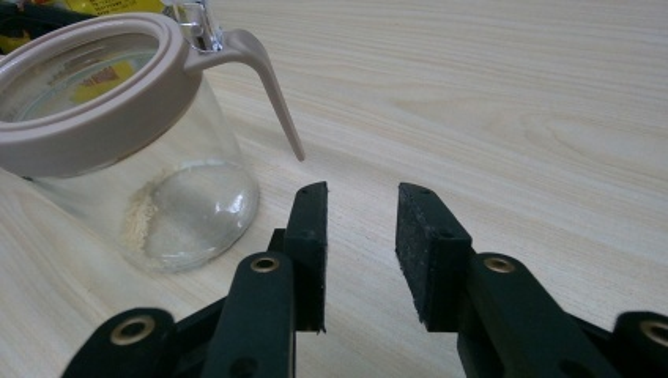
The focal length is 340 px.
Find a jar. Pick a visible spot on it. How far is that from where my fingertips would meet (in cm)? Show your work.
Where the fingertips would meet: pixel (360, 208), depth ~ 11.2 cm
Jar: pixel (117, 137), depth ~ 10.7 cm
Forward = object depth - fingertip depth = 10.7 - 11.2 = -0.5 cm
Right of the fingertips ~ -7.7 cm
Down from the fingertips ~ -2.3 cm
Distance = sqrt(forward**2 + right**2 + down**2) = sqrt((-0.5)**2 + (-7.7)**2 + (-2.3)**2) = 8.1 cm
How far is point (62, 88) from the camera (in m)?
0.147
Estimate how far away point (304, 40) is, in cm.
29.7
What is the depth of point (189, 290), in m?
0.165
